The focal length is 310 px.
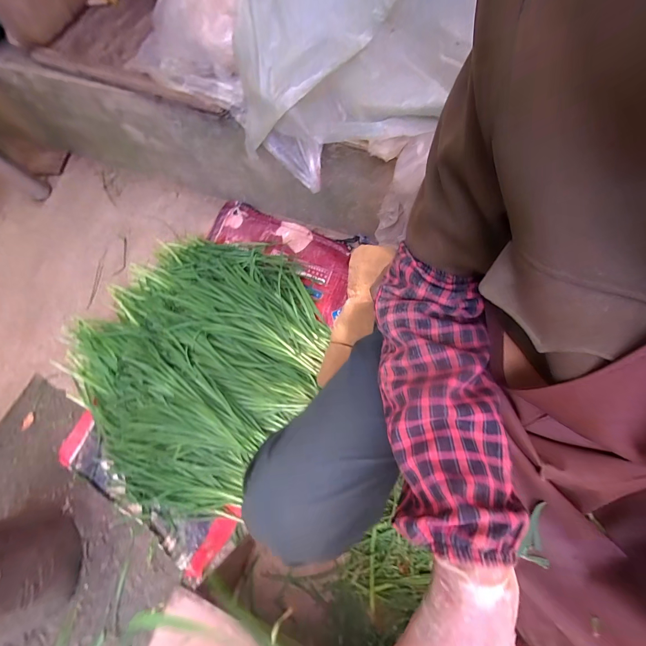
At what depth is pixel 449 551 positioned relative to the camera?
207mm

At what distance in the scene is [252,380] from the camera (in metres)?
0.723

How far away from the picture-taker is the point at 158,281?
795 millimetres

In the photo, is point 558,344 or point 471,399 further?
point 471,399

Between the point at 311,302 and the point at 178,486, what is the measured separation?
56.4 cm

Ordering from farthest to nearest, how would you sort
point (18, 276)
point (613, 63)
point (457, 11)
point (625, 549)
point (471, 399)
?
point (18, 276) → point (457, 11) → point (625, 549) → point (471, 399) → point (613, 63)

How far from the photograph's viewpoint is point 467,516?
8.10 inches

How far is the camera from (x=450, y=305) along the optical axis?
293mm

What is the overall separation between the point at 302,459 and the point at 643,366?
26.6 centimetres

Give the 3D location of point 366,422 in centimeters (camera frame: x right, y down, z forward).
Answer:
(4.6, 10.6, 32.4)

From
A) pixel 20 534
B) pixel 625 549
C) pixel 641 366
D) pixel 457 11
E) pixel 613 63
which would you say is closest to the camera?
pixel 613 63

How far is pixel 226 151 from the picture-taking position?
31.22 inches

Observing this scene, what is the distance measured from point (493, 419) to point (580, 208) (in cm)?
16.4

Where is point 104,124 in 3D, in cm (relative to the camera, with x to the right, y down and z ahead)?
(-66.1, -59.9, 92.2)

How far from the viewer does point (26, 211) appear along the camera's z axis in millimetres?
1135

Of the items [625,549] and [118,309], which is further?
[118,309]

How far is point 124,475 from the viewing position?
2.499 ft

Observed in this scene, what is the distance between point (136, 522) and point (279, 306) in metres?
0.647

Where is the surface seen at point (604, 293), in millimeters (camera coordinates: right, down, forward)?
(159, -17, 173)

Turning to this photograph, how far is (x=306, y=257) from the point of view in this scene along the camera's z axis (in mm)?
918

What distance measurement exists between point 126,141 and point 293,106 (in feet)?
2.329

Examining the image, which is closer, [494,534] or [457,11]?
[494,534]

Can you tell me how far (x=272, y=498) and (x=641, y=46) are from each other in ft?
1.164
